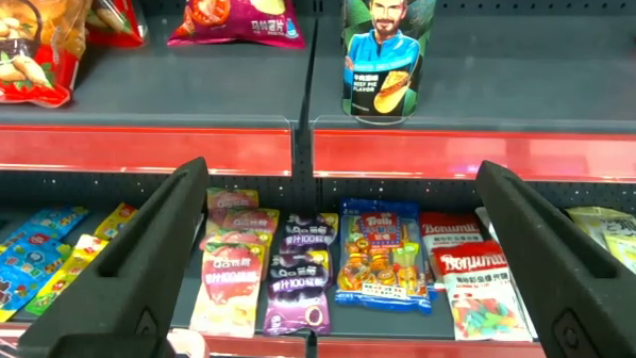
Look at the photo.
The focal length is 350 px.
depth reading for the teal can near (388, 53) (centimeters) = 24.9
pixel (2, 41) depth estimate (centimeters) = 32.0
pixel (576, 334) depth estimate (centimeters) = 7.9
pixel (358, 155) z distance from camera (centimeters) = 28.3
